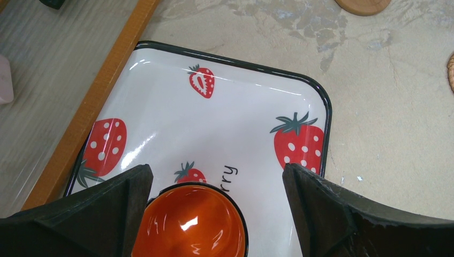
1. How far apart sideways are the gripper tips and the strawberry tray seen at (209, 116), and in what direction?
For the fingers to line up with the strawberry tray, the hand should shift 0.7 inches left.
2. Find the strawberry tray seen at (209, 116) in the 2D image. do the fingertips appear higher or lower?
The fingertips are lower in the 2D image.
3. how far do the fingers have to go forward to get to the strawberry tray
Ignoring sideways offset, the strawberry tray is ahead of the fingertips along the approach axis by 4.6 inches.
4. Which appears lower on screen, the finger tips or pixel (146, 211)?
Pixel (146, 211) is lower in the picture.
